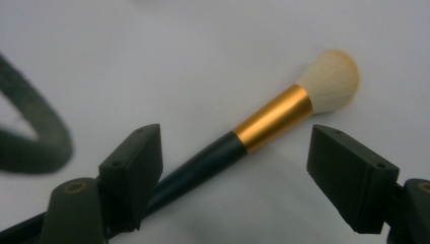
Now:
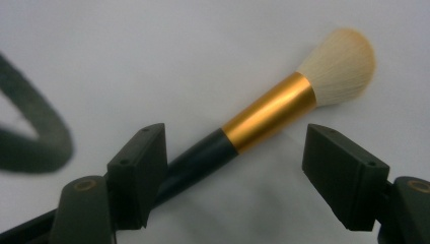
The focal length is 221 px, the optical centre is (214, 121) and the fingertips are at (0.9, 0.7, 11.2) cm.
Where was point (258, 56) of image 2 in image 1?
[261, 72]
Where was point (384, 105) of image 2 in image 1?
[371, 113]
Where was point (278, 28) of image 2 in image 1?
[278, 50]
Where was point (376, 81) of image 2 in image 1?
[361, 92]
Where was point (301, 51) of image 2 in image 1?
[299, 68]
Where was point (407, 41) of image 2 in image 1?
[385, 60]
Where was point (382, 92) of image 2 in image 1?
[368, 102]
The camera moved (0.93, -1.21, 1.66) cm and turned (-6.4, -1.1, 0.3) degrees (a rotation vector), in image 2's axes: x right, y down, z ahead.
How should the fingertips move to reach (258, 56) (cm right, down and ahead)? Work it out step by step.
In image 1: (261, 72)
Lens distortion: small
With the camera's turn undone = (261, 72) rotated by (6.4, 1.1, -0.3) degrees = (267, 45)
Shift in y = 45 − 56 = -11 px
Pixels from centre = 45 − 121 = -76 px
Depth = (focal length × move down − pixels from centre × move ahead) ÷ shift = (221 × (-1.21) − (-76) × 1.66) ÷ (-11) = (-267.41 − (-126.16)) ÷ (-11) = -141.25 ÷ (-11) = 12.8 cm
Right of the camera = (x − centre x) × depth ÷ focal length = (258 − 214) × 12.8 ÷ 221 = 2.5 cm
Down from the camera = (y − centre y) × depth ÷ focal length = (56 − 121) × 12.8 ÷ 221 = -3.8 cm
Offset = (right, down, depth) − fingertips = (2.5, -3.8, 12.8) − (0.9, 0.7, 11.2) = (1.6, -4.5, 1.6) cm
Between the fingers? no
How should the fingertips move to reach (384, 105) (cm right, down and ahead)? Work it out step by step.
In image 1: (371, 113)
Lens distortion: small
With the camera's turn undone = (371, 113) rotated by (6.4, 1.1, -0.3) degrees = (379, 87)
Shift in y = 87 − 105 = -18 px
Pixels from centre = 87 − 121 = -34 px
Depth = (focal length × move down − pixels from centre × move ahead) ÷ shift = (221 × (-1.21) − (-34) × 1.66) ÷ (-18) = (-267.41 − (-56.44)) ÷ (-18) = -210.97 ÷ (-18) = 11.7 cm
Right of the camera = (x − centre x) × depth ÷ focal length = (384 − 214) × 11.7 ÷ 221 = 9.0 cm
Down from the camera = (y − centre y) × depth ÷ focal length = (105 − 121) × 11.7 ÷ 221 = -0.8 cm
Offset = (right, down, depth) − fingertips = (9.0, -0.8, 11.7) − (0.9, 0.7, 11.2) = (8.1, -1.5, 0.5) cm
Between the fingers? no
